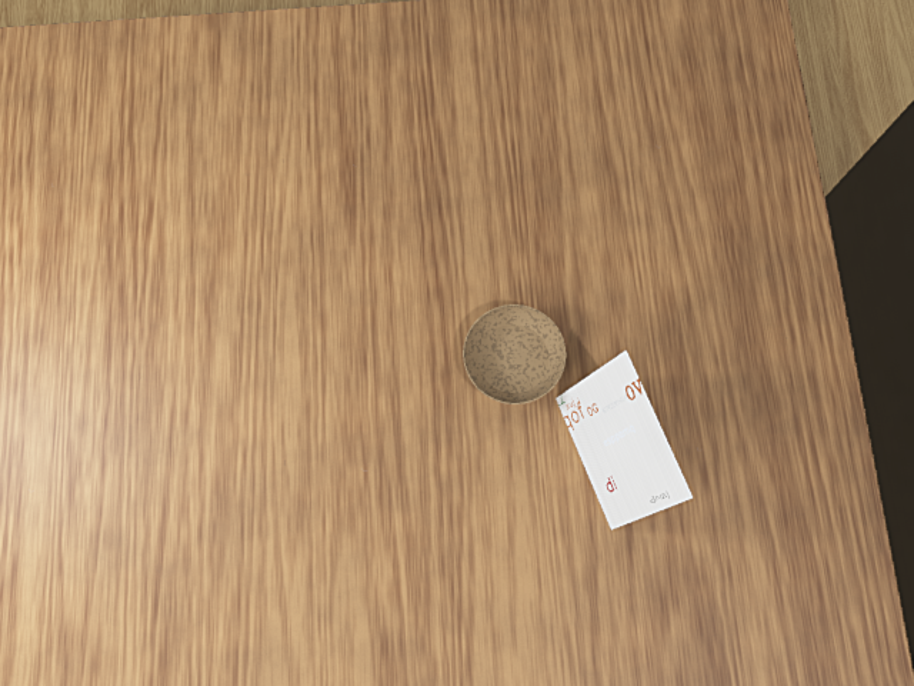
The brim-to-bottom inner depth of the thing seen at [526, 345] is 1.8 cm.
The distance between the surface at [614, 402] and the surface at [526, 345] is 11.2 cm.
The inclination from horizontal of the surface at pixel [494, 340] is 1°.
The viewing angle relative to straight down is 15°.
